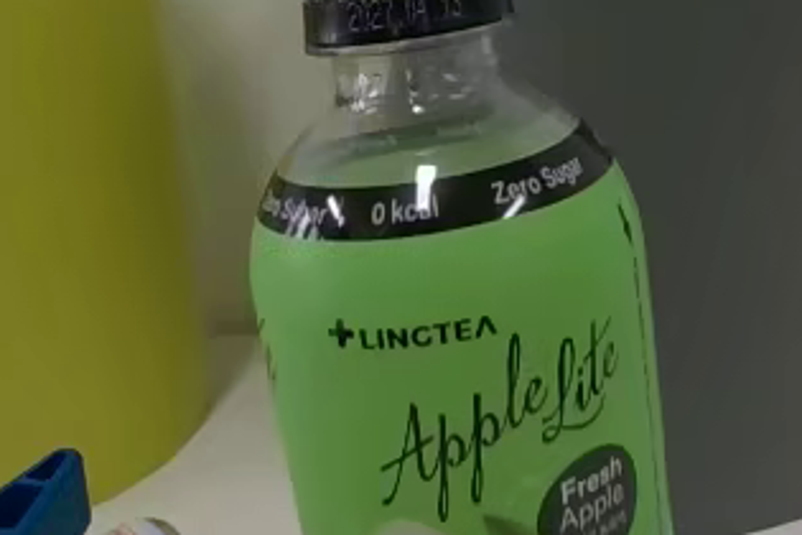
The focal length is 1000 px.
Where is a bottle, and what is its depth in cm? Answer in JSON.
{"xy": [454, 319], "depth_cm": 13.2}
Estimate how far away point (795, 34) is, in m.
0.26
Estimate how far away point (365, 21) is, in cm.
13.8
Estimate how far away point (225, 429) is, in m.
0.43
